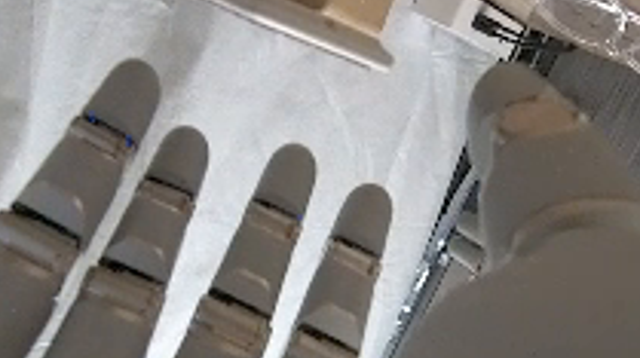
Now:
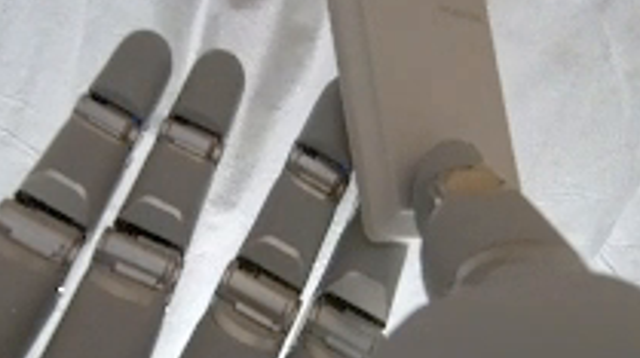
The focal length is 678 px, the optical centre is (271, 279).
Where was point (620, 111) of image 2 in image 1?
[346, 148]
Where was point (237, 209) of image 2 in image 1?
out of view
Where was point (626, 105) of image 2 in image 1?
[350, 142]
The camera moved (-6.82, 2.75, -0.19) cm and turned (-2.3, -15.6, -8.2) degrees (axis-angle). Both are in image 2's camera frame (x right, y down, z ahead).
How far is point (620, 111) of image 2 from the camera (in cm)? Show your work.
Same point in image 1: (346, 148)
Lens distortion: small, but non-square pixels can throw off triangulation
Estimated depth ≈ 85.3 cm
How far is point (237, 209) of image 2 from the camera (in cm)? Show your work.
Same point in image 1: out of view, so can't triangulate
Estimated depth ≈ 73.6 cm
